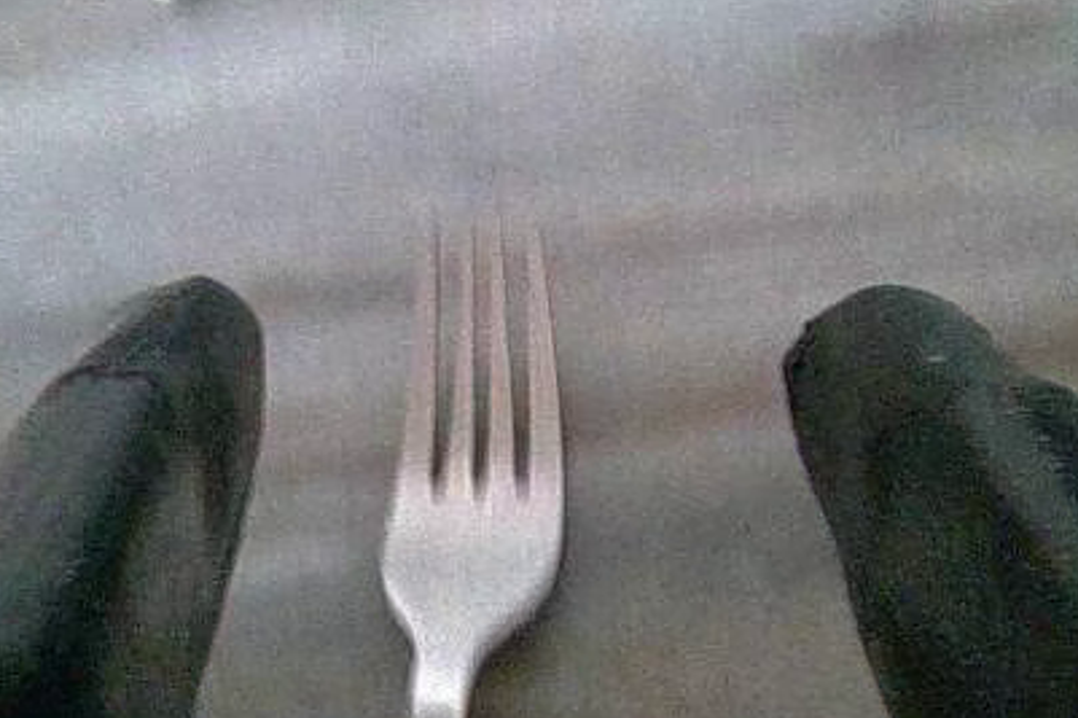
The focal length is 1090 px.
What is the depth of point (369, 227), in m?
0.18
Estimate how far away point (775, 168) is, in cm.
17.4
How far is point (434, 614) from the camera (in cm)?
12.9
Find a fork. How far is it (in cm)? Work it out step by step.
Position in the image: (477, 514)
Edge pixels: (383, 566), (548, 588)
Apparent size = √((548 - 383)² + (588 - 566)²) = 166 px
True size ≈ 2.1 cm
Depth = focal length · true size / apparent size = 1090 · 2.1 / 166 = 13.8 cm
